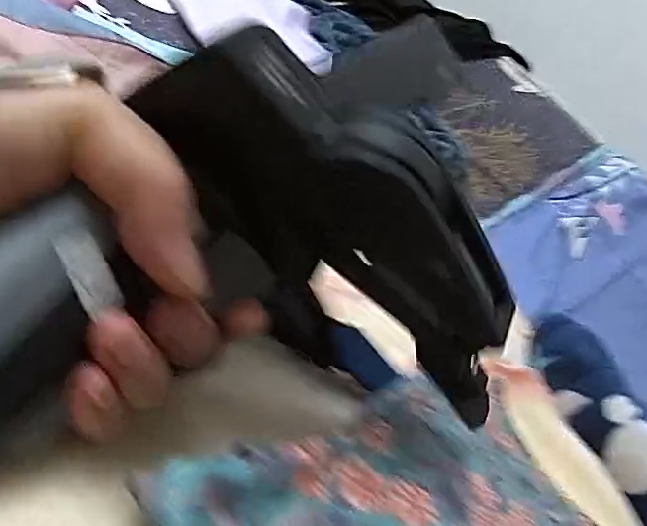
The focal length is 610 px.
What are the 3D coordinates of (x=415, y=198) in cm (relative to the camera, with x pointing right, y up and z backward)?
(2.4, 1.7, -15.8)

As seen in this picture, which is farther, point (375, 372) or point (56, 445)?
point (375, 372)

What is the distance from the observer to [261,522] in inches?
6.34

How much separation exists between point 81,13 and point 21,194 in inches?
21.31

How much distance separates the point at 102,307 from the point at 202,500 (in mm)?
59

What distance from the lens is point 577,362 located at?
507 millimetres

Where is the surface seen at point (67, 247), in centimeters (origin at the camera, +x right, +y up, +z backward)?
(-6.0, 0.6, -13.5)

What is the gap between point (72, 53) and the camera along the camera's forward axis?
0.472 metres

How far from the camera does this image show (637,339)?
1.059 meters

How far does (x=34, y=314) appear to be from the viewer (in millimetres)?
127

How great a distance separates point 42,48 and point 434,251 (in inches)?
16.27

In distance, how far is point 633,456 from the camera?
0.431m

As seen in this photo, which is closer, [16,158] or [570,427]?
[16,158]

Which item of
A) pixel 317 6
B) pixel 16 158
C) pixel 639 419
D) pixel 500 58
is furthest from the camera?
pixel 500 58

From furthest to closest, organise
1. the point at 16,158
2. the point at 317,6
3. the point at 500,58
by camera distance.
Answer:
the point at 500,58, the point at 317,6, the point at 16,158

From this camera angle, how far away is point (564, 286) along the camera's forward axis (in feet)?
3.698

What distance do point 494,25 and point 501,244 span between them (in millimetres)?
805

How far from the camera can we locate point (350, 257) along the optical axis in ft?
0.600

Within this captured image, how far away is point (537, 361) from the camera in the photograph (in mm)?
528

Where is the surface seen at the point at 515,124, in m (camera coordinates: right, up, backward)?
(0.441, 0.332, -1.328)

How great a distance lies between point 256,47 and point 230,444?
0.132m

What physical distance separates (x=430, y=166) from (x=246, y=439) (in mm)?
115

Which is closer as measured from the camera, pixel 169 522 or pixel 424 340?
pixel 169 522
